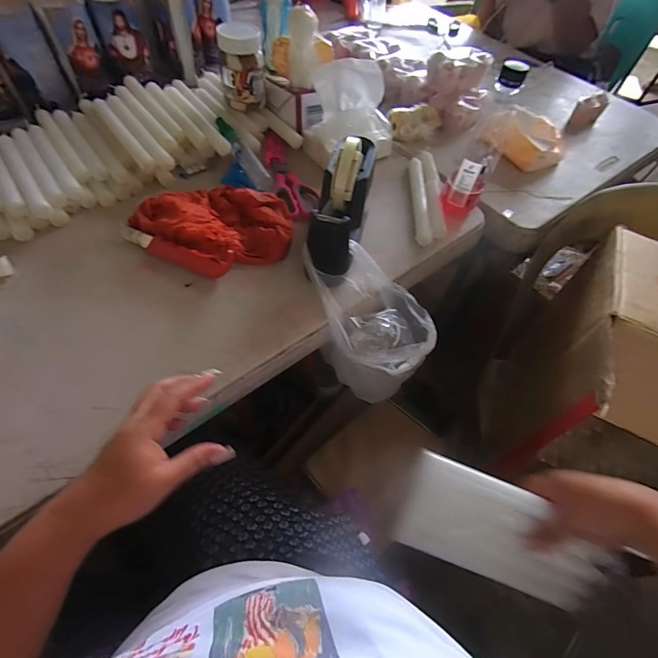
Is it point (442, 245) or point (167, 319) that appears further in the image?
point (442, 245)

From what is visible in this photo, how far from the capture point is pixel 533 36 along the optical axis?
114.0cm

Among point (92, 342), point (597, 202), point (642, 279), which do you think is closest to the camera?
point (92, 342)

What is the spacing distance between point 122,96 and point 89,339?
0.47 metres

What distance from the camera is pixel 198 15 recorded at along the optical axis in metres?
0.72

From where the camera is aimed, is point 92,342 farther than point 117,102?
No

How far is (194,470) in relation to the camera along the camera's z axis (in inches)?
12.42

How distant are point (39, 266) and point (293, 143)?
42.7 centimetres

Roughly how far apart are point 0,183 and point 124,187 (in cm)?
15.4

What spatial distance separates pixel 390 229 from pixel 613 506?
419 millimetres

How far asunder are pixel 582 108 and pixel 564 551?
0.85 meters

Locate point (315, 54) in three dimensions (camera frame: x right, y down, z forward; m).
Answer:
(-0.024, -0.472, 0.640)

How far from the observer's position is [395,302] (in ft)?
1.72

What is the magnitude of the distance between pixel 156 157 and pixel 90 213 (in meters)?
0.13

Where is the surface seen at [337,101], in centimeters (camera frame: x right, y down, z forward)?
(1.4, -37.0, 60.5)

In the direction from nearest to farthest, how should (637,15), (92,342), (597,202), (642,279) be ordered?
1. (92,342)
2. (642,279)
3. (597,202)
4. (637,15)

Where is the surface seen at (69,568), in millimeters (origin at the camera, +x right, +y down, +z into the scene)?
(-190, 175, 272)

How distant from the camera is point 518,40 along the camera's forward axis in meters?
1.19

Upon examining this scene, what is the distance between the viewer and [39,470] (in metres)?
0.34

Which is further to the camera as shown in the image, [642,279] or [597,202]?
[597,202]

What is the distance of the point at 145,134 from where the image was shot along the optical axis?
0.58m

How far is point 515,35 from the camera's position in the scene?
117.9 cm

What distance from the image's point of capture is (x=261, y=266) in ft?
1.65
